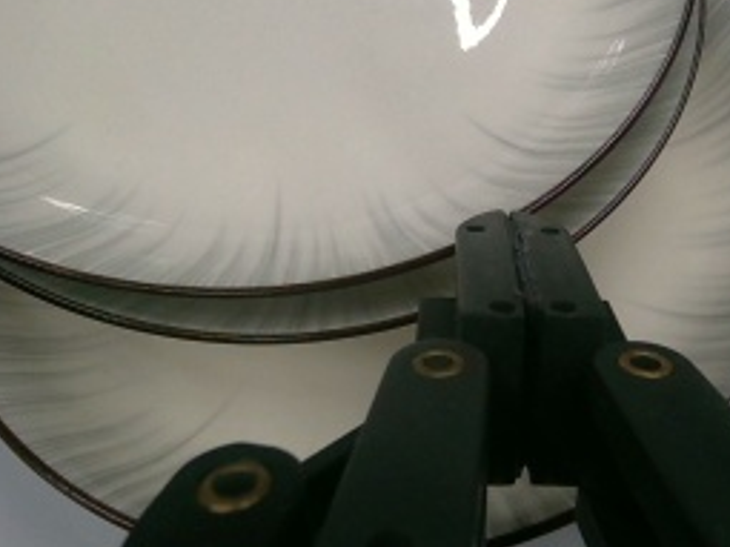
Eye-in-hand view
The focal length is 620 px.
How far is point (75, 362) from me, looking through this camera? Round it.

It's roughly 12cm from the lens.

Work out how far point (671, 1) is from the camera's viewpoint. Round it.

Estimated at 14cm.

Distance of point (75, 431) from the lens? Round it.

I'd say 11cm.

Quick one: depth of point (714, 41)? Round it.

I'd estimate 14cm.

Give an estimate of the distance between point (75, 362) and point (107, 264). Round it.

That's roughly 2cm.

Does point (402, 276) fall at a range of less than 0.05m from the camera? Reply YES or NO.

NO

